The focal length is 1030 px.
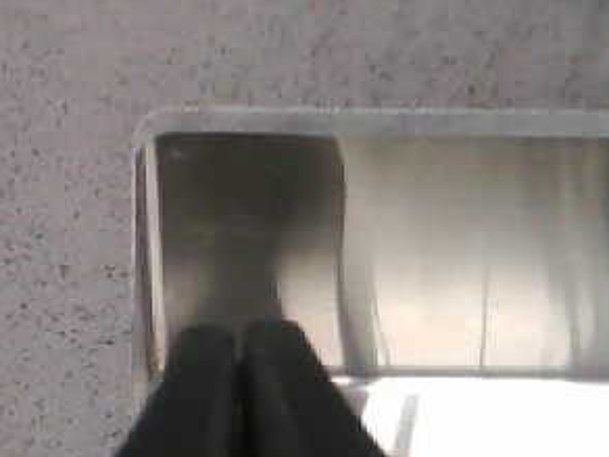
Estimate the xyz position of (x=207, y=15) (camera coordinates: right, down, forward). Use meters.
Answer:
(-0.043, -0.094, 0.449)

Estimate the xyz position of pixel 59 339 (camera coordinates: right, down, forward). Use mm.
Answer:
(-81, 37, 337)

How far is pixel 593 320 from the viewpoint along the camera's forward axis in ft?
1.98

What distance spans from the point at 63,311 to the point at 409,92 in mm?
179

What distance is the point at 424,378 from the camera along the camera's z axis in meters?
0.62

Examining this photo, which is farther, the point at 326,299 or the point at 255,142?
the point at 326,299

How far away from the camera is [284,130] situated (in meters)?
0.44

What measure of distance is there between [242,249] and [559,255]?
0.17 m

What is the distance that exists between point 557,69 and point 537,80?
0.042ft

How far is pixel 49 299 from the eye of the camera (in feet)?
1.13

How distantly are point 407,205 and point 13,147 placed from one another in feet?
0.65

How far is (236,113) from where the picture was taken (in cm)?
42.1

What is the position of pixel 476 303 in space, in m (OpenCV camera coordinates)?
(0.091, 0.039, 0.580)

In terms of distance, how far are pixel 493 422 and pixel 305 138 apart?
0.24 metres

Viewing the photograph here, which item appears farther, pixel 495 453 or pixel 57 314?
pixel 495 453

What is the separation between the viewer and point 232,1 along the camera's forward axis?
45.8cm

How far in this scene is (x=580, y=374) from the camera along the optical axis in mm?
628

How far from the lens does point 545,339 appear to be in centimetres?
61.2

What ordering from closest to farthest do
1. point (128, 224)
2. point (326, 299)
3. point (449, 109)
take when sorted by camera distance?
point (128, 224), point (449, 109), point (326, 299)

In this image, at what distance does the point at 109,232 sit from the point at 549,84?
0.20m

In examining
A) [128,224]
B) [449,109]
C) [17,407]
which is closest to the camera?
[17,407]

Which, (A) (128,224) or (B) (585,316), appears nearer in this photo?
(A) (128,224)

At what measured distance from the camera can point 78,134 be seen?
393 mm
